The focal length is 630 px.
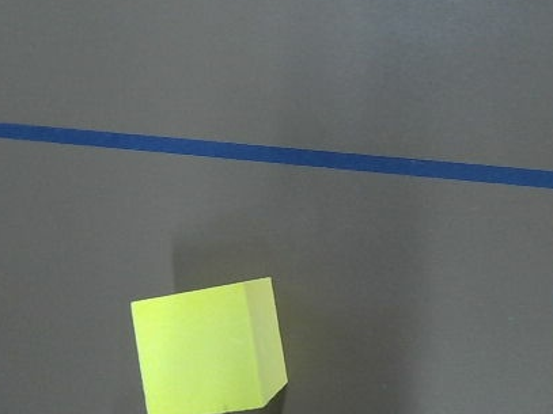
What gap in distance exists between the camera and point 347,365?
36.4 centimetres

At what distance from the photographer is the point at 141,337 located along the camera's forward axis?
0.329 metres

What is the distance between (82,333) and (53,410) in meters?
0.051

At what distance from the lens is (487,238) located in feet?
1.150

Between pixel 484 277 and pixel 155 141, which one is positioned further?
pixel 155 141

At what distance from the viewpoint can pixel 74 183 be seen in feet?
1.343

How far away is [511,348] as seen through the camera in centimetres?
34.4

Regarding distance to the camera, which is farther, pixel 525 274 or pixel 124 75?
pixel 124 75

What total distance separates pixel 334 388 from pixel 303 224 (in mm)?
98

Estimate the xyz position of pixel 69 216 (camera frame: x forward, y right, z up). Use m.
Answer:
(0.408, -0.129, -0.006)

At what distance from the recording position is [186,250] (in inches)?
15.35

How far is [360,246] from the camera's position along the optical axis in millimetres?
367

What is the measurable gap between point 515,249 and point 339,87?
0.141 metres

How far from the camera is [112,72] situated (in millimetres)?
409

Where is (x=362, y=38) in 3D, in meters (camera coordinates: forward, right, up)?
(0.374, 0.052, 0.102)

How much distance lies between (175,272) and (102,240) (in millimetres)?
52

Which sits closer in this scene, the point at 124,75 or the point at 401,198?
the point at 401,198

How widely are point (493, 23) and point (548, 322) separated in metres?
0.175

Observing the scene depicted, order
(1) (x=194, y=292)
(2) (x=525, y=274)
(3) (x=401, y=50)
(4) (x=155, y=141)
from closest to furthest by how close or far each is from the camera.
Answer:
1. (1) (x=194, y=292)
2. (2) (x=525, y=274)
3. (3) (x=401, y=50)
4. (4) (x=155, y=141)

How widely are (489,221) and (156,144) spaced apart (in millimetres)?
208

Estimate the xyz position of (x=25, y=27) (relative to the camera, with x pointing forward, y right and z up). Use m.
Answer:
(0.424, -0.163, 0.117)

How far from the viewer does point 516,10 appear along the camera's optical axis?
1.164 feet

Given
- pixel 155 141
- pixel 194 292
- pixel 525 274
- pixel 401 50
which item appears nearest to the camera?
pixel 194 292
